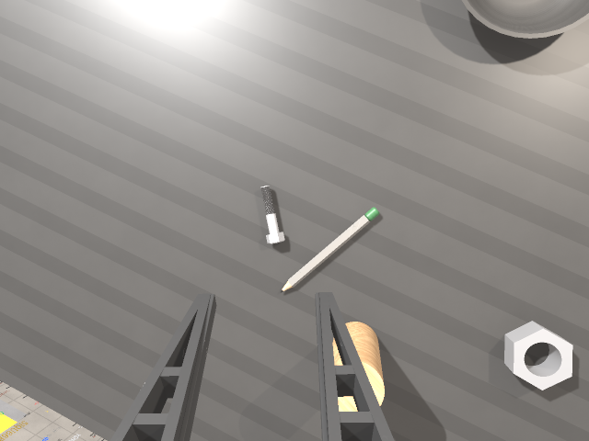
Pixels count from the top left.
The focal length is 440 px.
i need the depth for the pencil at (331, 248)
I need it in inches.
Looks like 13.4 in.

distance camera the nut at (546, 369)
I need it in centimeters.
Looks like 31.8 cm.

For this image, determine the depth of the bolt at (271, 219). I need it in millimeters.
Maybe 343 mm.

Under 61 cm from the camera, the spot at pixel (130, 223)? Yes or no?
yes

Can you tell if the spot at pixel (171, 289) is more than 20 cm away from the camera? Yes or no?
yes

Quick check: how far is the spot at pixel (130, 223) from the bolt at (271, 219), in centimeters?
Close to 12.5 cm.

